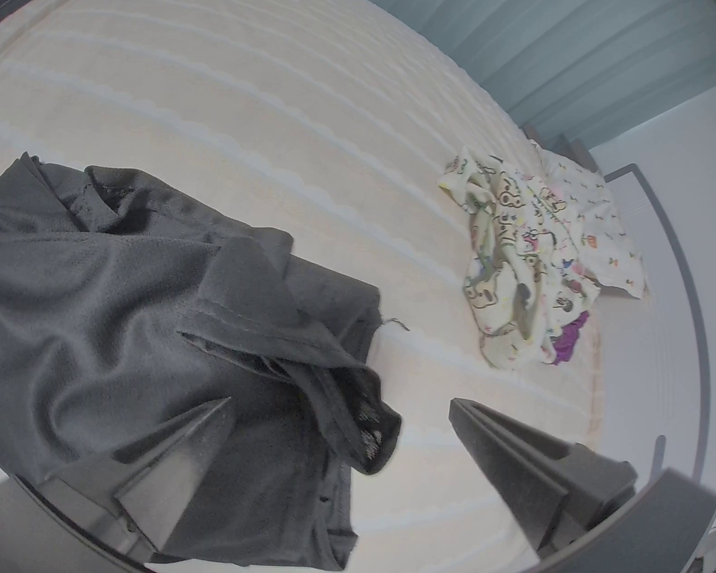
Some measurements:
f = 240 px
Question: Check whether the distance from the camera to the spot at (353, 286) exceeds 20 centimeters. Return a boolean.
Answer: False

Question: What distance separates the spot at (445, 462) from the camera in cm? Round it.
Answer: 19 centimeters

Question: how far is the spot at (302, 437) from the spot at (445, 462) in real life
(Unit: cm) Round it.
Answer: 15 centimeters

